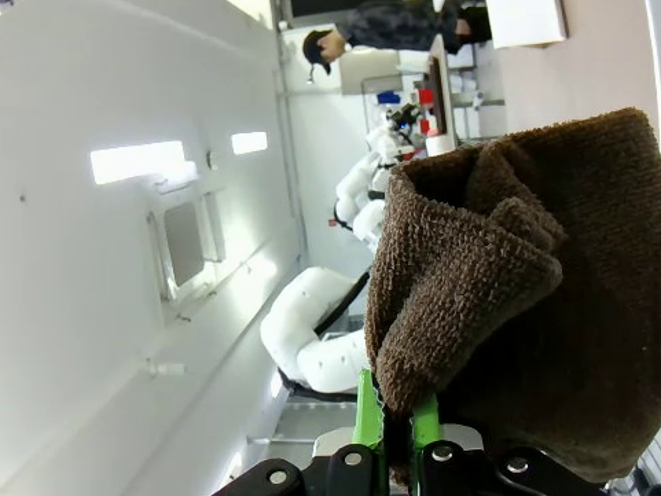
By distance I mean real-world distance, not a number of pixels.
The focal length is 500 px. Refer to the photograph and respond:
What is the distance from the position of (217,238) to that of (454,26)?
243.8 centimetres

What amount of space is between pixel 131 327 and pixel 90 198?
2.503 ft

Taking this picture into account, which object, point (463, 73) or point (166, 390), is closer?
point (166, 390)

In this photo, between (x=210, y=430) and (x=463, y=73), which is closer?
(x=210, y=430)

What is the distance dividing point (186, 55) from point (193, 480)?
3.22 metres

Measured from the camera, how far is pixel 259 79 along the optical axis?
560.6cm

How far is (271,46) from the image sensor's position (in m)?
6.23

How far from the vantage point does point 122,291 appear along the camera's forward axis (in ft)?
8.58

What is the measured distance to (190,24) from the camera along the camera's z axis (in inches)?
152.61

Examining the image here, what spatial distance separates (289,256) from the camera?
235.46 inches

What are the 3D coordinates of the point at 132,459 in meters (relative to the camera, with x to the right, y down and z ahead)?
(-1.066, 1.159, 2.422)

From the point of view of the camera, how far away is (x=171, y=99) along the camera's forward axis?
3427 mm

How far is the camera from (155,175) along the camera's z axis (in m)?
3.13

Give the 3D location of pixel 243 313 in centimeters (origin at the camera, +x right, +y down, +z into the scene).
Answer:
(-75.6, 58.0, 433.0)

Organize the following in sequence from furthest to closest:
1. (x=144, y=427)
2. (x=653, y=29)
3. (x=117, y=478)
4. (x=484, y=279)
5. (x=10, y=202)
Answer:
(x=144, y=427) > (x=117, y=478) > (x=10, y=202) > (x=653, y=29) > (x=484, y=279)

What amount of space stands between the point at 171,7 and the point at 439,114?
8.145 feet

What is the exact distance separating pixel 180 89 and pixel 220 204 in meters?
1.02

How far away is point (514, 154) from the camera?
12.7cm

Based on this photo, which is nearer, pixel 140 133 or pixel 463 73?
pixel 140 133

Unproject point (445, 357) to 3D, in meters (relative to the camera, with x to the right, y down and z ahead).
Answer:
(0.027, 0.025, 0.113)

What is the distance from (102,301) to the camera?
7.941 feet

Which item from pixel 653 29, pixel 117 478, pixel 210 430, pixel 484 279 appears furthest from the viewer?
pixel 210 430

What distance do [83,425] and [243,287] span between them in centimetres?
239.2
